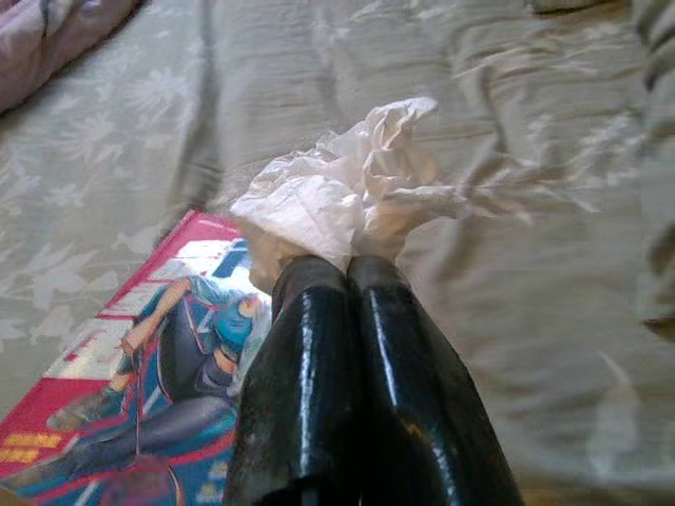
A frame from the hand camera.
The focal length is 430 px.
### Is the tissue located at (344, 191) nearer the camera than the spot at pixel (500, 279) is? (yes/no)
Yes

### Depth order question: does the spot at pixel (34, 276) come after the spot at pixel (469, 335) going away from the camera? (yes/no)
Yes

### How far off is the spot at pixel (49, 248) from whoever took this picture?
Close to 30.9 cm.

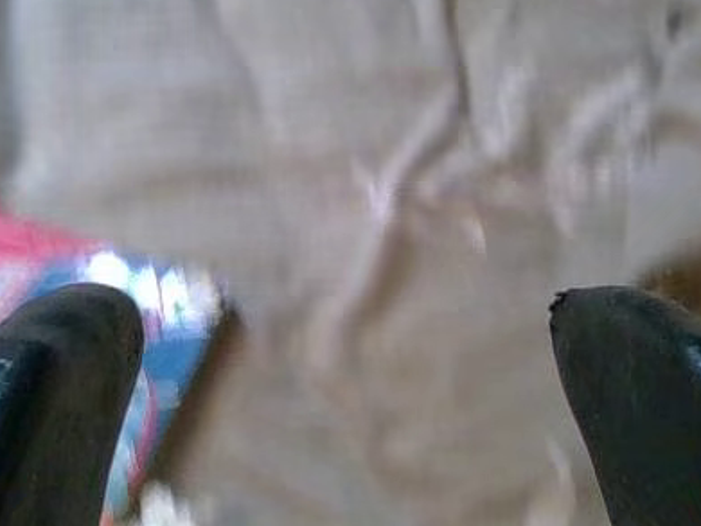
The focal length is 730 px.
### Is the spot at pixel (78, 359) nearer the camera than the spot at pixel (588, 259) is? (yes/no)
Yes

### Depth order question: does the spot at pixel (353, 501) come after the spot at pixel (523, 56) going away from the camera? (yes/no)
No

### How far off is the spot at pixel (471, 435) from whoever took this picture?
Close to 30.1 cm.

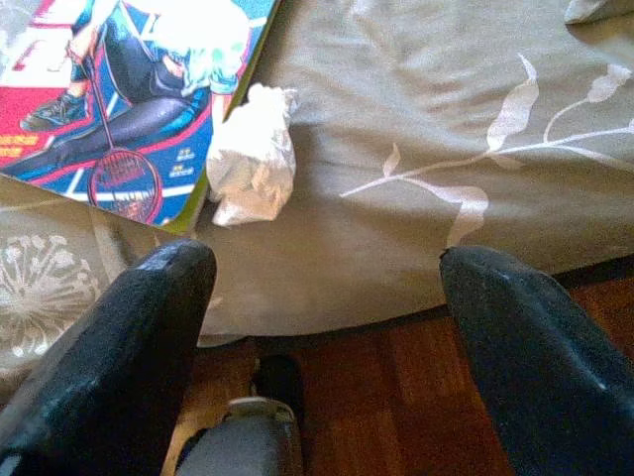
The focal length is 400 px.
### Is the spot at pixel (384, 409) nearer the camera than the spot at pixel (479, 289) is? (yes/no)
No

### Depth order question: does the spot at pixel (549, 317) come after the crumpled white tissue located at (252, 155) going away from the camera? (yes/no)
No

### How far off is the spot at pixel (443, 125) from whoever took this picture?
Close to 22.7 cm.

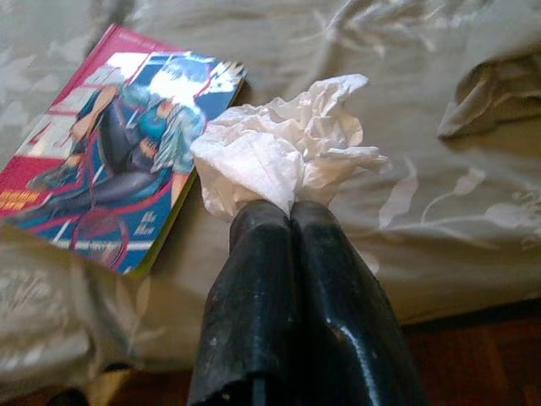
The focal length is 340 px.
### Is the crumpled white tissue located at (284, 156) nearer the camera than the spot at pixel (413, 222) is? (yes/no)
Yes

### Depth order question: does the spot at pixel (389, 198) come after the spot at pixel (300, 145) going away from the camera? (yes/no)
Yes

### How far off is the spot at pixel (240, 213) from whoever took this picture?
Close to 8.8 cm.

